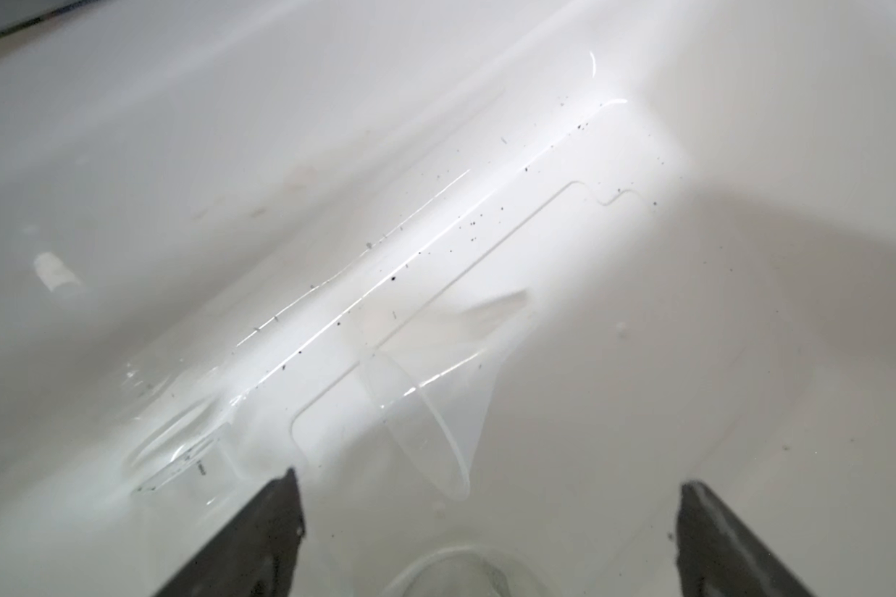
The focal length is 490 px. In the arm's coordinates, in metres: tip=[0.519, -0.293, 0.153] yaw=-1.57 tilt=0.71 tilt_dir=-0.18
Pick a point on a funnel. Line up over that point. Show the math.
Funnel: pixel (430, 374)
Where the gripper would land: (438, 423)
Gap right in the image ≈ -0.004 m
Gap up in the image ≈ 0.019 m
Image right, in the arm's axes = (cos(yaw), sin(yaw)) = (cos(-1.57), sin(-1.57)) = (0.001, -1.000)
Image up, in the arm's axes = (-sin(yaw), cos(yaw)) = (1.000, 0.001)
Move = gap right × image right + gap up × image up = -0.004 × (0.001, -1.000) + 0.019 × (1.000, 0.001) = (0.019, 0.004) m
New position = tip + move = (0.519, -0.293) + (0.019, 0.004) = (0.538, -0.289) m
Distance to move = √(0.019² + 0.004²) = 0.019 m
Lined up already (within 0.02 m)? 0.019 < 0.02, so yes
